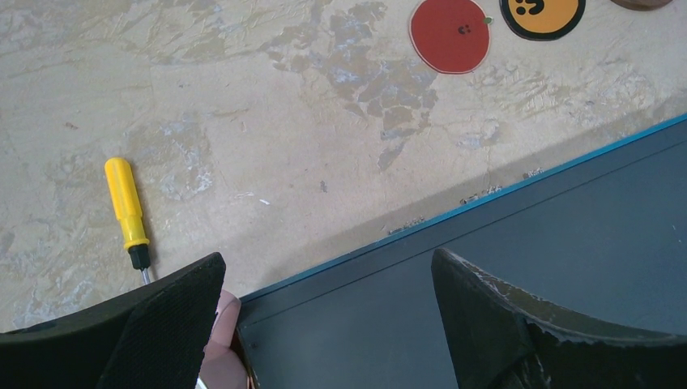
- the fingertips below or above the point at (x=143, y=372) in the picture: above
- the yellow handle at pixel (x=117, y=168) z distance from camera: 29.4 cm
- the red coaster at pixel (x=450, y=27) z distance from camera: 34.0 cm
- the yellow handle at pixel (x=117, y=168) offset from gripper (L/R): left: 18.9 cm
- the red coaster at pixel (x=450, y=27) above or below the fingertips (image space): above
